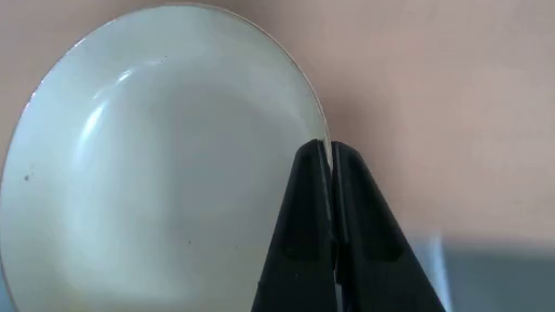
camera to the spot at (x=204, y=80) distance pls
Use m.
Estimated at 0.186 m.
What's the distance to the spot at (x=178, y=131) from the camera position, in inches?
Roughly 7.6 in.
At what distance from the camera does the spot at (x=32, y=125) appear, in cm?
18.1 cm from the camera.
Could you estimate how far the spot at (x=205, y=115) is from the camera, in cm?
It's 18.9 cm away.
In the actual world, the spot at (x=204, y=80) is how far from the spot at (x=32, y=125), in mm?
Looks like 86 mm.
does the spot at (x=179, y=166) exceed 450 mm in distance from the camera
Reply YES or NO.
NO
